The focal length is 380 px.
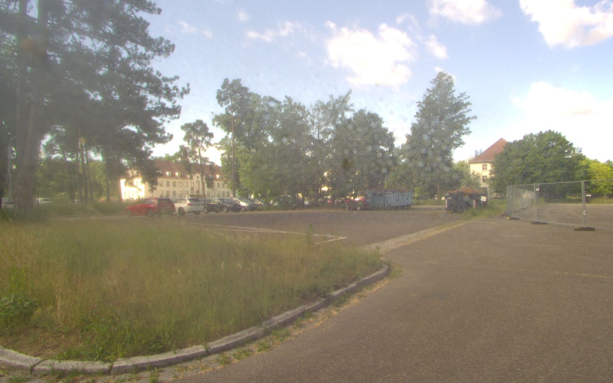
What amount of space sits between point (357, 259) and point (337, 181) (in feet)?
86.4

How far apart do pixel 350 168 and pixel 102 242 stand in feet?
83.8

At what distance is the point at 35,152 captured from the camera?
18843mm

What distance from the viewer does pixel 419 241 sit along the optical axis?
41.3ft

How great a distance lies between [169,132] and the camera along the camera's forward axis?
23876mm

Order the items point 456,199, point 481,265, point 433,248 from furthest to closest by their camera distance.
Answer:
point 456,199
point 433,248
point 481,265

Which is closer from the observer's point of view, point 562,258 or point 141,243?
point 141,243

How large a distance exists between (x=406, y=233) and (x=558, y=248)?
5.72 metres

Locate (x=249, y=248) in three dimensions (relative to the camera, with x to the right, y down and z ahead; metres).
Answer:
(-1.10, 1.06, 7.33)

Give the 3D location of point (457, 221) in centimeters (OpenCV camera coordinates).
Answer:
(904, 174, 2227)

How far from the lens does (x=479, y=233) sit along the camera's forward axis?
1471 centimetres

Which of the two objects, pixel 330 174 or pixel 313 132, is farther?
pixel 330 174

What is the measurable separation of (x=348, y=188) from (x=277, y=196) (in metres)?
8.40

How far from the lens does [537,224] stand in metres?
18.5

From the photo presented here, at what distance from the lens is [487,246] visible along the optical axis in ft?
36.5

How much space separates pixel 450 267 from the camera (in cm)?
794

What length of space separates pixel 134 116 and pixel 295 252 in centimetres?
1970

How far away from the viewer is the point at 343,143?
108ft

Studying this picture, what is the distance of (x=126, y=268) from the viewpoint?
6732 millimetres

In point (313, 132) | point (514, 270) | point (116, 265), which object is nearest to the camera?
point (116, 265)

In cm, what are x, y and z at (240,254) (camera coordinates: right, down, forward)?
(-116, 107, 669)

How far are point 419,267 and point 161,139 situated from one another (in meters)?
19.9

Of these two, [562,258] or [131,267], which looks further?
[562,258]
